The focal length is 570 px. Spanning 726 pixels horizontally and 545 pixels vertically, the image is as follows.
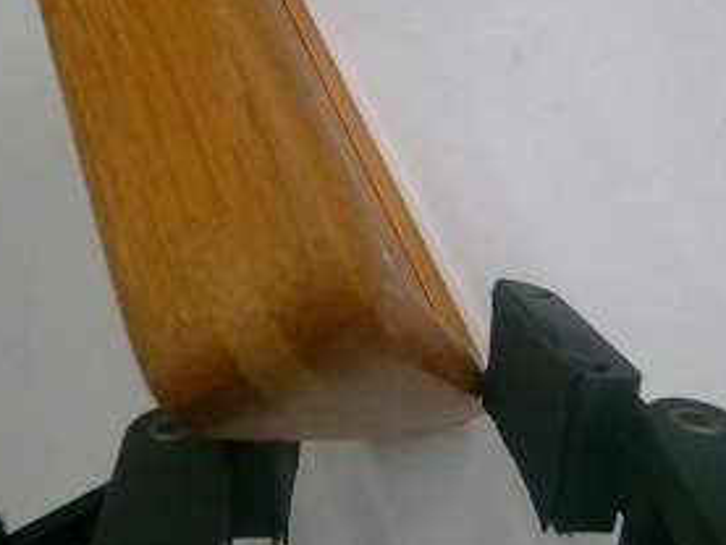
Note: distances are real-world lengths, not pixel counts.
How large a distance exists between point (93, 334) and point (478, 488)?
0.112 meters

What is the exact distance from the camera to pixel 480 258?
7.03 inches

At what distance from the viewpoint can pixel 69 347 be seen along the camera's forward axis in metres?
0.151

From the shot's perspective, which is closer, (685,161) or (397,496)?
(397,496)

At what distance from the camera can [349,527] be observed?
14.2 centimetres

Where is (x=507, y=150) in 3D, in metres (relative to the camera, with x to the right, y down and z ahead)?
(0.049, -0.042, 0.197)

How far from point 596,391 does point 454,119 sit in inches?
5.74

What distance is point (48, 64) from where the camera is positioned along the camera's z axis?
18.8 centimetres

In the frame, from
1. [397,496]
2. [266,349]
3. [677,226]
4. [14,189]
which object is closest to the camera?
[266,349]

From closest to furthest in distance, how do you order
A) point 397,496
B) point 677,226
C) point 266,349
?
1. point 266,349
2. point 397,496
3. point 677,226

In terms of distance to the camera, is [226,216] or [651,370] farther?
[651,370]

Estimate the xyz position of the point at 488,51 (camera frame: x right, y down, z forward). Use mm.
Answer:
(47, -83, 215)

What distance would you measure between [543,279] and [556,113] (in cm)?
6.7

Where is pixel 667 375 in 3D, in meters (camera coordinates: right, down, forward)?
(0.090, 0.031, 0.170)

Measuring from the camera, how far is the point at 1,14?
19.4 centimetres

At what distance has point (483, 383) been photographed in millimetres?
104

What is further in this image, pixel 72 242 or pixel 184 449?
pixel 72 242

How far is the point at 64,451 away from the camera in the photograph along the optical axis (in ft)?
0.462

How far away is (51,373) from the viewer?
0.486 feet

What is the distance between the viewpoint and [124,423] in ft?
0.477

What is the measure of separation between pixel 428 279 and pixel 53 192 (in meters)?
0.116

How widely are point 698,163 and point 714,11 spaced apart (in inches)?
3.19

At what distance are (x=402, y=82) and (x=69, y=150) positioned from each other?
11.3cm
